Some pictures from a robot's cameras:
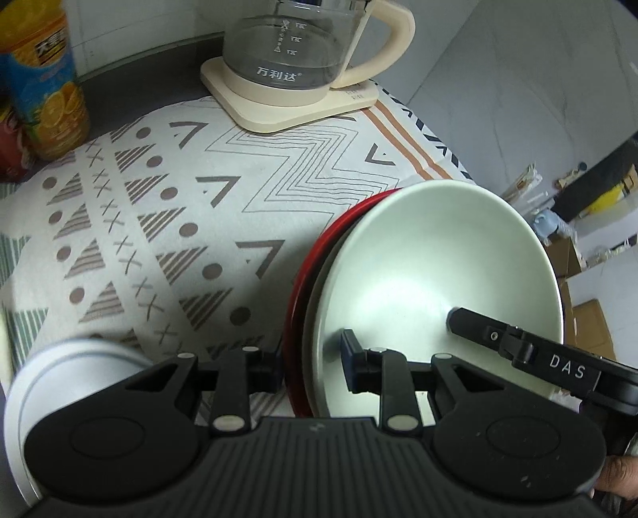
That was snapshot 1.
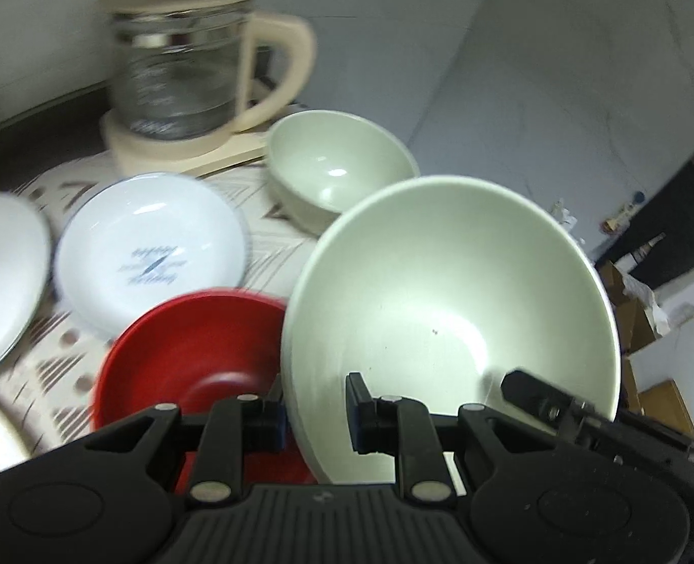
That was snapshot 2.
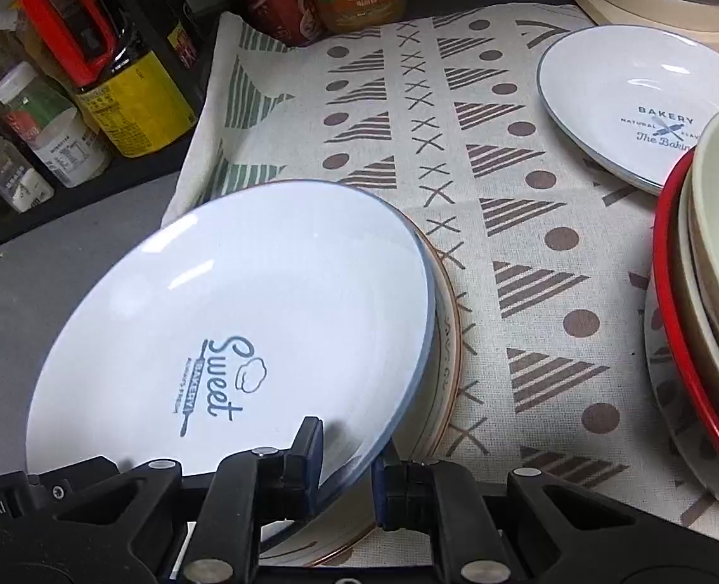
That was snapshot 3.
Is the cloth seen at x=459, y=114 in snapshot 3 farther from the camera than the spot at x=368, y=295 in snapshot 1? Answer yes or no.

yes

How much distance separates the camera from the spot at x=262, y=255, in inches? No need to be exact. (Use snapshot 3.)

8 inches

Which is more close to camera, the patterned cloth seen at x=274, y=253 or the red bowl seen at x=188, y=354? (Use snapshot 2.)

the red bowl

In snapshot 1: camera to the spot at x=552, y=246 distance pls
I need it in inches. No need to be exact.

39 inches

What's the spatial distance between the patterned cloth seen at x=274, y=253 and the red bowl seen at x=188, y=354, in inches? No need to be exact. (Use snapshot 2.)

6 inches

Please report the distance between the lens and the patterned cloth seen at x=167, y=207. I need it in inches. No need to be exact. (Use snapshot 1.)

10 inches

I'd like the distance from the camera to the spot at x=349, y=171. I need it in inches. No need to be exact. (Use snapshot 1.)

13 inches

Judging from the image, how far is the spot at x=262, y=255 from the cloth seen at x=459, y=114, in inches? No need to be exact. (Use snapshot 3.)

7 inches

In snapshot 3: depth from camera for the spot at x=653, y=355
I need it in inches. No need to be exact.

7 inches

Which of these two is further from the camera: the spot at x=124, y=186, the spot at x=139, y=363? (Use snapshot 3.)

the spot at x=124, y=186

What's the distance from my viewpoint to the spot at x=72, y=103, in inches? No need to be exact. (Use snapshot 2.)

14 inches

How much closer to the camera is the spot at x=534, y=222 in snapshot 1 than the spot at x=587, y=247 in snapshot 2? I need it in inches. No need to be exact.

7 inches

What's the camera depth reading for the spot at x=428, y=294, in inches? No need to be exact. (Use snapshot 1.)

7 inches

